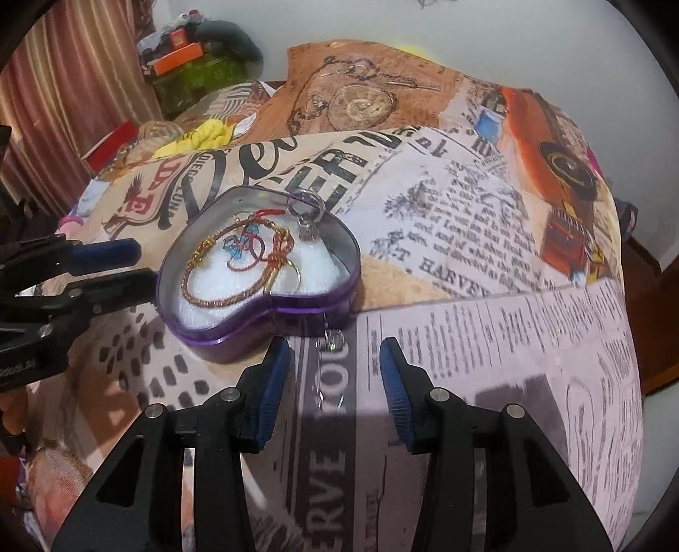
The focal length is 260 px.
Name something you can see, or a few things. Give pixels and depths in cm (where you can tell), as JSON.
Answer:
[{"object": "charm", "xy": [307, 210], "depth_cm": 14.7}, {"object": "purple heart-shaped tin", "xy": [306, 303], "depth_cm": 11.2}, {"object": "braided red-gold bracelet", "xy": [200, 297]}]

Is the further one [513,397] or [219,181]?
[219,181]

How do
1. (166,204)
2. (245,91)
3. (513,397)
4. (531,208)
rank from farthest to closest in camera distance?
(245,91) → (166,204) → (531,208) → (513,397)

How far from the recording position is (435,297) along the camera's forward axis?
140 millimetres

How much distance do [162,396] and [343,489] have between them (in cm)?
9.6

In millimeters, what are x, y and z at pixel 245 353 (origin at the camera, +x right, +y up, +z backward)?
(-42, -36, -123)

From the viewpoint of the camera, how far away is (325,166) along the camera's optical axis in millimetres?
199

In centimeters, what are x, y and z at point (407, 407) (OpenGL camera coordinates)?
(2.5, -4.1, -7.5)

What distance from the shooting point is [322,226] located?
142mm

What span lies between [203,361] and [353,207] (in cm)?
14.3

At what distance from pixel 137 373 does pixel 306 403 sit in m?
0.09

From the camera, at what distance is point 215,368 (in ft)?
0.39

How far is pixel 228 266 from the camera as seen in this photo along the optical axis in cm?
13.2

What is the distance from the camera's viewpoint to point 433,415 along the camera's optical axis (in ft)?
0.23

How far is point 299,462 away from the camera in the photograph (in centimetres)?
9.3

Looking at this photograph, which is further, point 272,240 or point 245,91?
point 245,91

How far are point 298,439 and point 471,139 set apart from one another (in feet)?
1.18

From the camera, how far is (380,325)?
0.13 meters
